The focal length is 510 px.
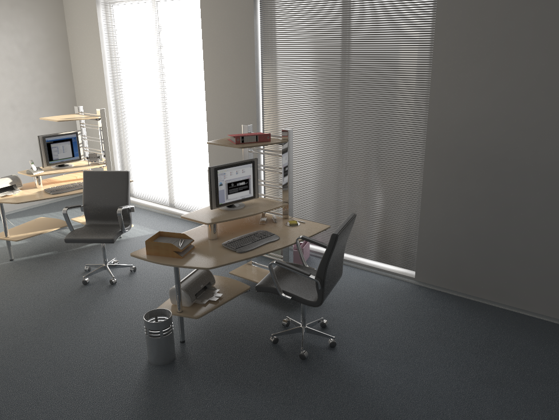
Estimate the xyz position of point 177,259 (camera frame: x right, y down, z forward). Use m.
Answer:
(-0.78, 0.38, 3.87)

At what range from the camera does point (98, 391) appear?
354 centimetres

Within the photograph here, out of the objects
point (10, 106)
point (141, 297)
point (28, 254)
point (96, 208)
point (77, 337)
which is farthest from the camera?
point (10, 106)

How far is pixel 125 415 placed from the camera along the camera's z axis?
331 cm

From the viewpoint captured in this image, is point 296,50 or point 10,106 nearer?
point 296,50

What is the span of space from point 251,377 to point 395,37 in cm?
321

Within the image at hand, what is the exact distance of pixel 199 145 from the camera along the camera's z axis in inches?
258

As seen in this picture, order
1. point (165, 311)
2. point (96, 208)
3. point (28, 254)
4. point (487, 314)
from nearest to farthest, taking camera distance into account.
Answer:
point (165, 311), point (487, 314), point (96, 208), point (28, 254)

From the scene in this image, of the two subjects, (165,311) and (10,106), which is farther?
(10,106)

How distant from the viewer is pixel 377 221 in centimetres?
524

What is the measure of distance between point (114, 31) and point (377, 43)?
3988mm

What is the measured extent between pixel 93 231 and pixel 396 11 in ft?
11.6

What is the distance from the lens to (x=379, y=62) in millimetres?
4783

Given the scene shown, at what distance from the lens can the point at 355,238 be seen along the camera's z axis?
215 inches

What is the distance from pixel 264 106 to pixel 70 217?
3.35 metres

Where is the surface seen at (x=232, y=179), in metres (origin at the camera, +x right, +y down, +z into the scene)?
(-0.41, -0.27, 4.43)

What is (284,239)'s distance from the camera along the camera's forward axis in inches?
168

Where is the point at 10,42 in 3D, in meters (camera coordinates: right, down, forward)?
(-3.67, -2.29, 6.92)

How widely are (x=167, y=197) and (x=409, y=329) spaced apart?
13.6 ft

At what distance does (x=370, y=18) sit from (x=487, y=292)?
9.02ft

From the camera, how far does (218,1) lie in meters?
5.67

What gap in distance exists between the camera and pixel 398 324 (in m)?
4.34

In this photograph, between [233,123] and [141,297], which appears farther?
[233,123]
